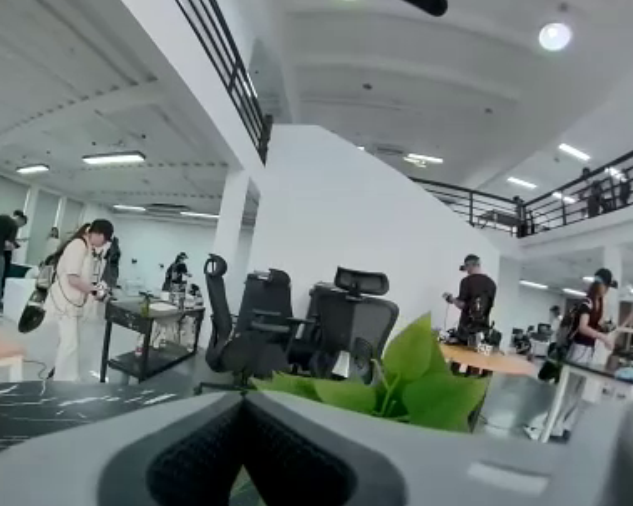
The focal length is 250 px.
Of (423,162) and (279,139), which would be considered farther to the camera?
(423,162)

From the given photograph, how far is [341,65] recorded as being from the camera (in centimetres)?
534.8

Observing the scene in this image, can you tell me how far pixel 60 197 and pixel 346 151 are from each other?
20.117 ft

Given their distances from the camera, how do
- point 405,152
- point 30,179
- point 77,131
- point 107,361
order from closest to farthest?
point 107,361 < point 77,131 < point 30,179 < point 405,152

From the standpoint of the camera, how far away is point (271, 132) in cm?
440.7

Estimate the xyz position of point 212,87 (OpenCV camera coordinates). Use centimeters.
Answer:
(-89.3, -161.9, 206.1)

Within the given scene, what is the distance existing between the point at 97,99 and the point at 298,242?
10.950ft

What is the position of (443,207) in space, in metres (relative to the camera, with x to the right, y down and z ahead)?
(2.196, -0.777, 4.370)

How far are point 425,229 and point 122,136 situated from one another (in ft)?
15.914

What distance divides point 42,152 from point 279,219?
180.32 inches

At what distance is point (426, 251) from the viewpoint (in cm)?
424.5

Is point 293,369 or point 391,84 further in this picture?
point 391,84

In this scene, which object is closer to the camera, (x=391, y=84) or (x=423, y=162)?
(x=391, y=84)

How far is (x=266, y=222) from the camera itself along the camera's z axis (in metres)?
4.096

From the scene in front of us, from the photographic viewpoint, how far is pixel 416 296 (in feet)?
13.540

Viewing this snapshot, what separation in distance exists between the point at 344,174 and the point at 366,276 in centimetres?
312.6

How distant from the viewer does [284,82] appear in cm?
492.5

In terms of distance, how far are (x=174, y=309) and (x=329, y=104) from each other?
22.624 feet

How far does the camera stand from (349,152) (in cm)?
440.3

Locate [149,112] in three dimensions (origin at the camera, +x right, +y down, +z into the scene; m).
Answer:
(-1.770, -1.661, 2.250)

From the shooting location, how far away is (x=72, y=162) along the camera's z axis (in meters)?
3.247

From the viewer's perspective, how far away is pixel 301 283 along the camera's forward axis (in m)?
3.975

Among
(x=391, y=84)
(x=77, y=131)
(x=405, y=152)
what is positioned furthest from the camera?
(x=405, y=152)
